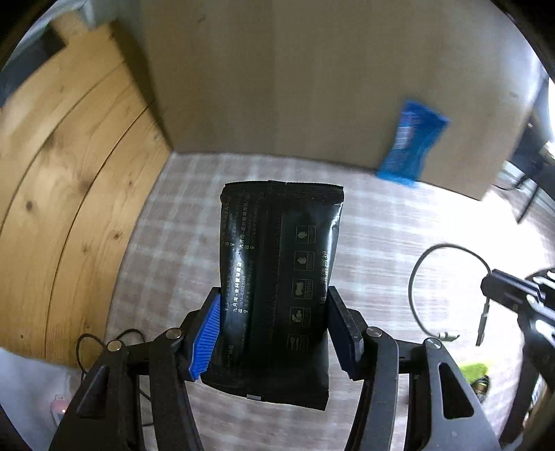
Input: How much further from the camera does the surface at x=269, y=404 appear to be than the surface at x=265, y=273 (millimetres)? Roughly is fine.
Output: About 56 millimetres further away.
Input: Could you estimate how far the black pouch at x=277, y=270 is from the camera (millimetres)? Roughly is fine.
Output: That's 108 millimetres.
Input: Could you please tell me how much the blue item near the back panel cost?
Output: Sorry, the photo can't show its price.
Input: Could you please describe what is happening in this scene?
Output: A gripper with blue-lined fingers is around a shiny black packet above a pale, faintly checked surface. A blue packet lies near the back, and a thin dark curved band is on the right near part of another black mechanism. There is a wooden panel on the left and a plain grey-beige panel along the back.
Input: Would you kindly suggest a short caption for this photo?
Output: Robot gripper with a black packet
